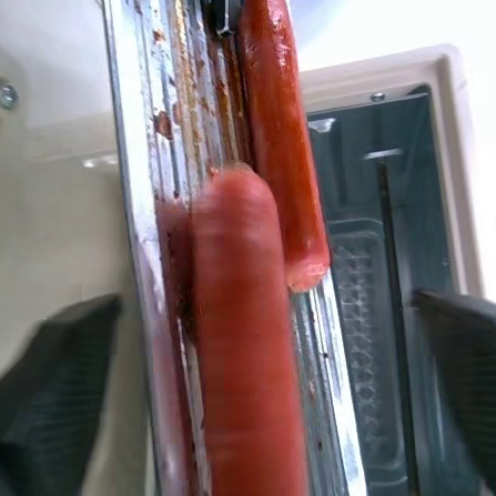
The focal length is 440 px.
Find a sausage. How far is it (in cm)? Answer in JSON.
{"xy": [254, 437], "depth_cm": 7.6}
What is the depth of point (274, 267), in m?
0.089
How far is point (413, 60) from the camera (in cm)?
24.4
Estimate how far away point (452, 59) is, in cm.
23.0
